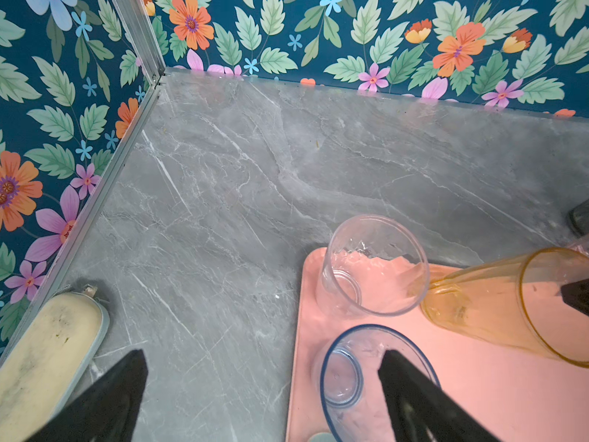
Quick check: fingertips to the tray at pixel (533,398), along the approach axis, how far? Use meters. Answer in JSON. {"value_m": 0.104}
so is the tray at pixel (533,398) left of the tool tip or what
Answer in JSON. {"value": false}
